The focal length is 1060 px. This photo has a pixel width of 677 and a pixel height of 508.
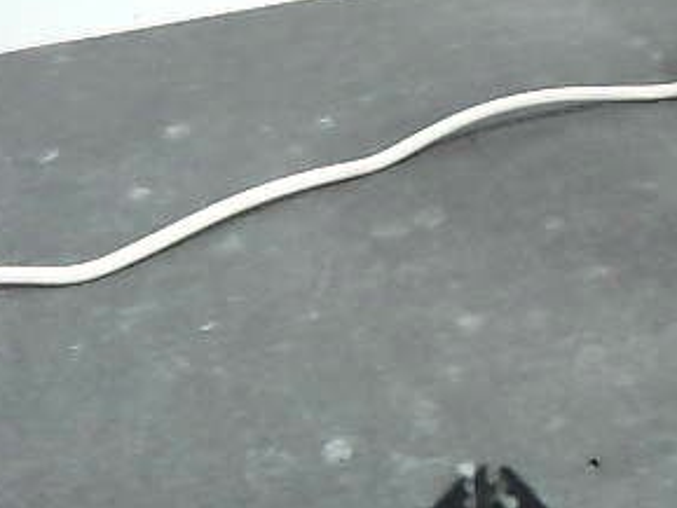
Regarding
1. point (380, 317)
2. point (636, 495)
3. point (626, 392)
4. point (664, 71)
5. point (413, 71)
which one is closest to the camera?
point (636, 495)

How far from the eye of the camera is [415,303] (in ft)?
1.295

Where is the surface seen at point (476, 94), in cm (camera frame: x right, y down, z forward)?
(7.3, -8.4, 56.0)

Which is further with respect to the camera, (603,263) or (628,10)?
(628,10)

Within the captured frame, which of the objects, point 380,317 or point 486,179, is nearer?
point 380,317

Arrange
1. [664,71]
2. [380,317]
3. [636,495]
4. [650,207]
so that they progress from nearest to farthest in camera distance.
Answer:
1. [636,495]
2. [380,317]
3. [650,207]
4. [664,71]

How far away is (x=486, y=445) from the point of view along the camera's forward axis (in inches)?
12.56

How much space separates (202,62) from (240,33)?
0.047 metres

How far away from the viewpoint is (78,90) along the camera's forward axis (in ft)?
2.181

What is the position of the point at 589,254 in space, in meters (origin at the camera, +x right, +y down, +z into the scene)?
(0.096, 0.000, 0.402)

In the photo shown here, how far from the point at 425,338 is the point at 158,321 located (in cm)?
10.8

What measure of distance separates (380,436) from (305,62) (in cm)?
35.9

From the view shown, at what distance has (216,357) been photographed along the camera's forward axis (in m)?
0.391

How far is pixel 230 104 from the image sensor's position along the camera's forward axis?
1.981 feet

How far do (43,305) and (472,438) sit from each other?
0.667 ft

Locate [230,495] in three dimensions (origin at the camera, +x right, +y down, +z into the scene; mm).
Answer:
(-32, 72, 324)

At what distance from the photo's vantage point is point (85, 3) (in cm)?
74.4

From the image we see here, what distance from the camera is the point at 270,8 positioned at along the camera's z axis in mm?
753

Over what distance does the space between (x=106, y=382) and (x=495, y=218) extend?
0.165m

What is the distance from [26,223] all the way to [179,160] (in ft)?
0.258

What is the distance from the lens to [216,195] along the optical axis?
50.6 centimetres

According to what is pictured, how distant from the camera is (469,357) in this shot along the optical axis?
360mm

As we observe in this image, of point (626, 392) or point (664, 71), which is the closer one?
point (626, 392)
